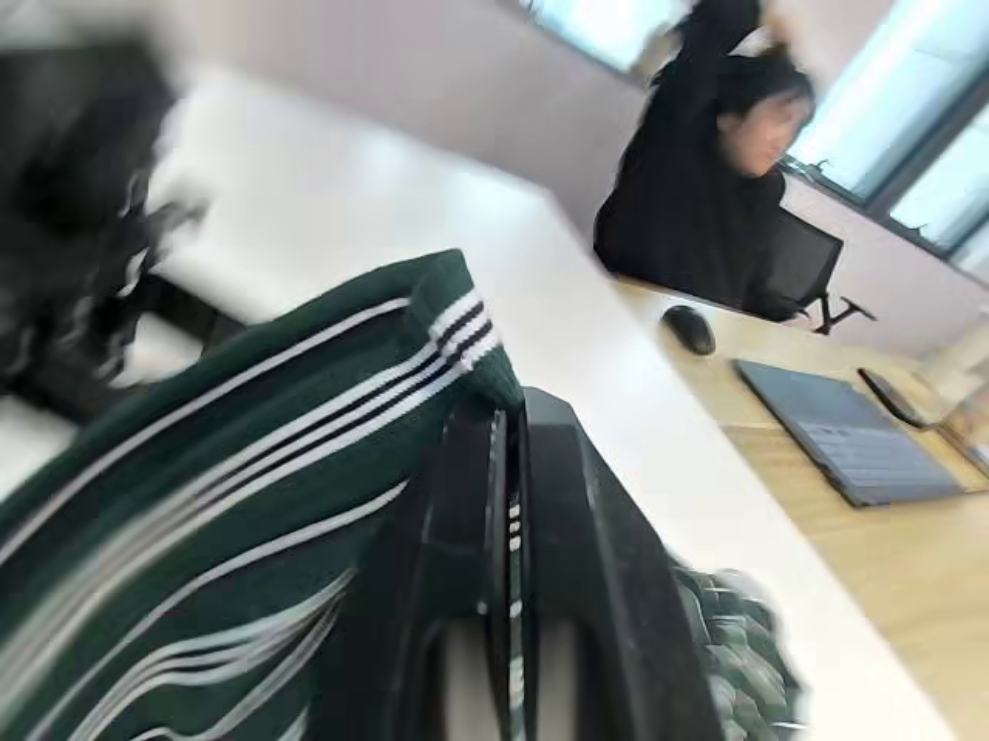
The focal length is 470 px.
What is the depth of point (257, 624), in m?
0.106
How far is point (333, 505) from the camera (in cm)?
9.6
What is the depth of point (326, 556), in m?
0.099
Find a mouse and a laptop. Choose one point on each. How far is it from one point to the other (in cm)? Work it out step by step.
Mouse: at (685, 320), depth ≈ 65.4 cm
Laptop: at (867, 456), depth ≈ 61.4 cm
Gap in the image plane ≈ 28.9 cm
Depth gap = 65.4 − 61.4 = 4.0 cm
Straight-line distance = √(gap in the image plane² + depth gap²) = √(28.9² + 4.0²) = 29.2 cm
